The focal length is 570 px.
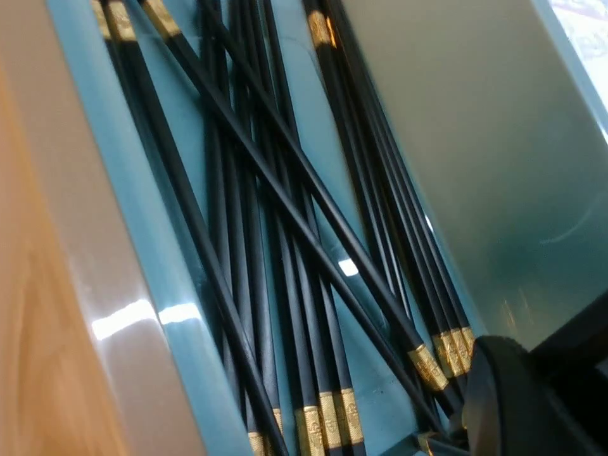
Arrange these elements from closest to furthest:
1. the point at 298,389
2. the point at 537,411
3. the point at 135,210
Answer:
the point at 537,411
the point at 135,210
the point at 298,389

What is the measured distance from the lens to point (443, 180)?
0.29 meters

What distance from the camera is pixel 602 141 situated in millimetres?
242

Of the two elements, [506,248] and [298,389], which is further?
[506,248]

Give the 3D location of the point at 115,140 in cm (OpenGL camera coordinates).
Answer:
(-3.7, 1.7, -11.3)

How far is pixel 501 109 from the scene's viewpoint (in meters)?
0.27

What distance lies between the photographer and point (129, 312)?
9.9cm

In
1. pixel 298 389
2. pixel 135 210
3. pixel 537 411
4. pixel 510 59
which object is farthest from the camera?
pixel 510 59

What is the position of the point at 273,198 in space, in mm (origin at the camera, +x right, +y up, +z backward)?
(-13, 12, -235)

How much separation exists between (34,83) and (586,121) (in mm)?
219

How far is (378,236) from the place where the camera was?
26.1cm

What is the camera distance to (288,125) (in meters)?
0.26

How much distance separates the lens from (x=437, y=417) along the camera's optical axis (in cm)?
23.3

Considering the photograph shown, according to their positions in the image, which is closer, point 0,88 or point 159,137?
point 0,88

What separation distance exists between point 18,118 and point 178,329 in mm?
47

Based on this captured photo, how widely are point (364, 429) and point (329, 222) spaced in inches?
3.39

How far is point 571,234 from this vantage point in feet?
0.85

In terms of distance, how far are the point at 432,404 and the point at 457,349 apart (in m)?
0.03

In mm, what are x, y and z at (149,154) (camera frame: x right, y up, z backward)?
(-58, 28, -215)

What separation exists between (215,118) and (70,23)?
0.390ft

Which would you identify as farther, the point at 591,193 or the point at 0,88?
the point at 591,193

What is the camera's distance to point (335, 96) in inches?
11.11

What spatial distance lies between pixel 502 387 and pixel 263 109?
7.08 inches
